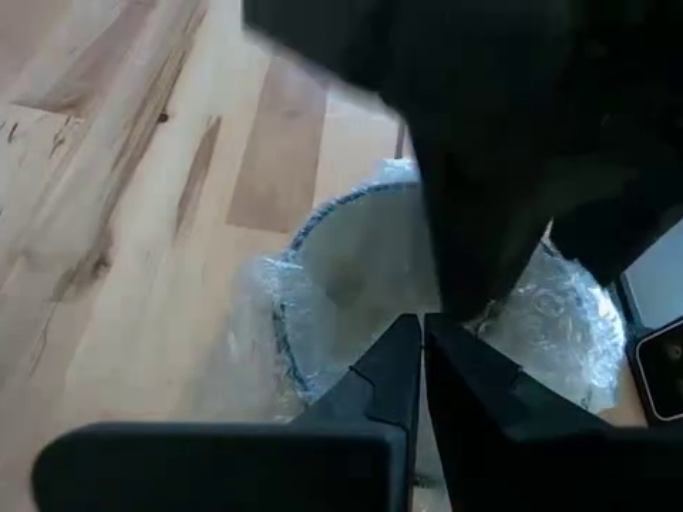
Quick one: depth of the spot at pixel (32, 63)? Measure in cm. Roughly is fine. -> 29 cm
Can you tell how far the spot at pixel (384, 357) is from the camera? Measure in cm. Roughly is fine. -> 8 cm
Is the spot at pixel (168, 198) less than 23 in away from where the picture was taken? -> yes
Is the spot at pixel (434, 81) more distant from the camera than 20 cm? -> no
